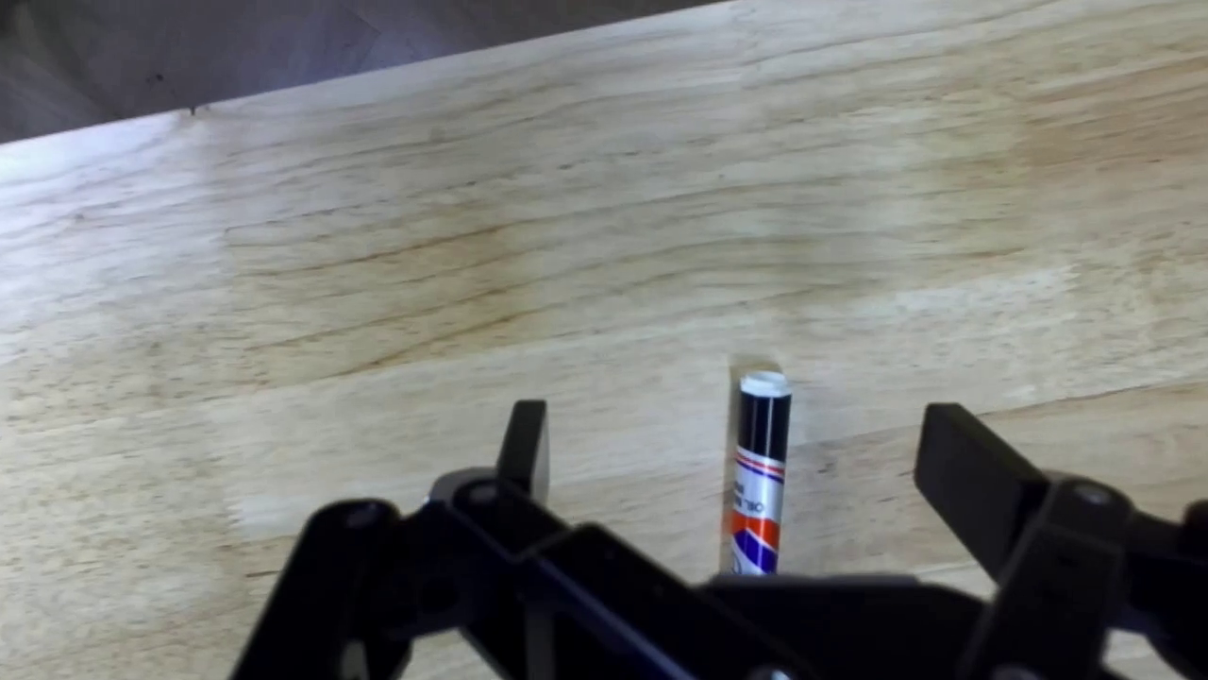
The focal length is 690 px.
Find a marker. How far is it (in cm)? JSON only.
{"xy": [765, 390], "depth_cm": 21.1}
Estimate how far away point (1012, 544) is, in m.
0.13
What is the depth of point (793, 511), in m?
0.23
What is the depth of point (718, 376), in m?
0.22
